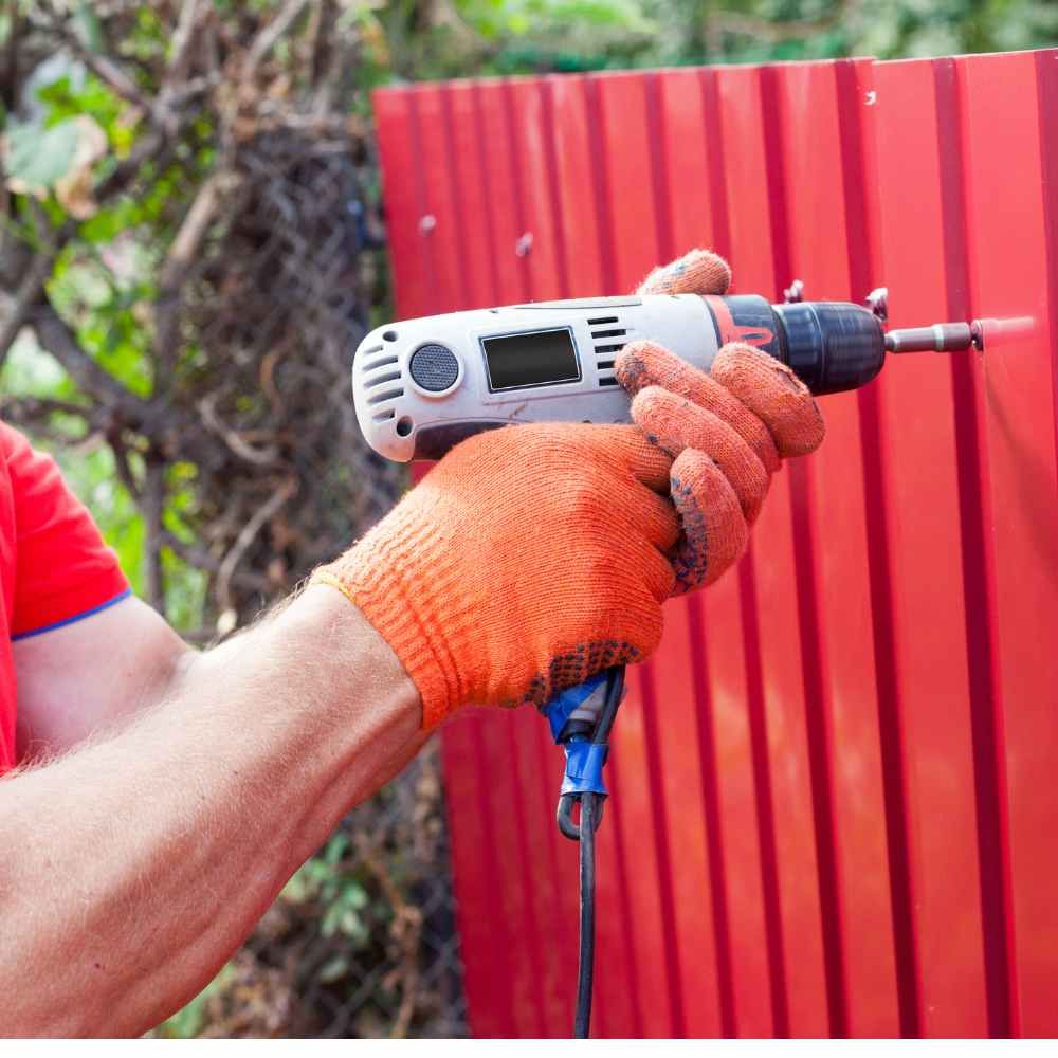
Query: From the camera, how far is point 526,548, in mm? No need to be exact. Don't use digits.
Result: eight hundred sixty-eight millimetres
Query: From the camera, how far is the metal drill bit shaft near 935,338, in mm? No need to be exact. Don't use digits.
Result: eight hundred forty-seven millimetres
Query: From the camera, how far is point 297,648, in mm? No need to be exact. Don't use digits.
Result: eight hundred fifty-one millimetres
